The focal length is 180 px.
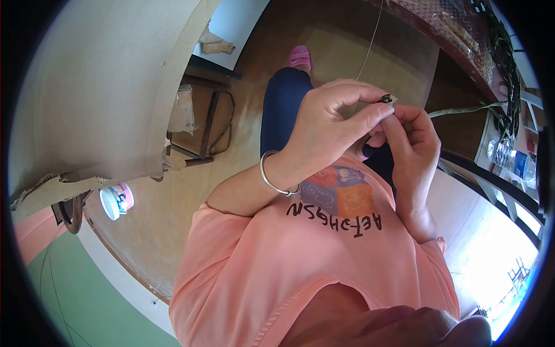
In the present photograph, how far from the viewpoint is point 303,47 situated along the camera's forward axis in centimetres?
66.1

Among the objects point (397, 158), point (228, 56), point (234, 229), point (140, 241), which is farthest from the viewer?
point (140, 241)

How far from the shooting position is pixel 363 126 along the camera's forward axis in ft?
0.45

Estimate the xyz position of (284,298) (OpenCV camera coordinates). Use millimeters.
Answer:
(5, 130, 149)

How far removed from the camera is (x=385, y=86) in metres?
0.65

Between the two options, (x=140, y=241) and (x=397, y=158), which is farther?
(x=140, y=241)

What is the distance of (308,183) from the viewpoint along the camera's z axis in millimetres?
293

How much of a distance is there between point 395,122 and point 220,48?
19.82 inches

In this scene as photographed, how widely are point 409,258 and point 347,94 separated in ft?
0.67

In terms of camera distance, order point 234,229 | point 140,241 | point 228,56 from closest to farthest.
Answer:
point 234,229, point 228,56, point 140,241

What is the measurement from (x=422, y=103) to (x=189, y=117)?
96.0cm

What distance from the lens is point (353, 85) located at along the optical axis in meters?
0.13

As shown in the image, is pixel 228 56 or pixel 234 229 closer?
pixel 234 229

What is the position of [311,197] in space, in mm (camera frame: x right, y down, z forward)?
(46, 38, 260)

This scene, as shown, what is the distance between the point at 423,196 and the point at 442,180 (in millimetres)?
1038

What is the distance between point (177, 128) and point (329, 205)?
42.9 cm

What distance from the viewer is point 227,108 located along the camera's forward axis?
835mm

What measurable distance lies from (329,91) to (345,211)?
0.604ft

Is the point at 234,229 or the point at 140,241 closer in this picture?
the point at 234,229

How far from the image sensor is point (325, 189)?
292mm

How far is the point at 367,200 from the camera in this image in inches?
9.85

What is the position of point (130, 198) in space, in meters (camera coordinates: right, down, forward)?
(-1.450, 0.261, 1.250)

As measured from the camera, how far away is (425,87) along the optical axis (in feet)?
1.92
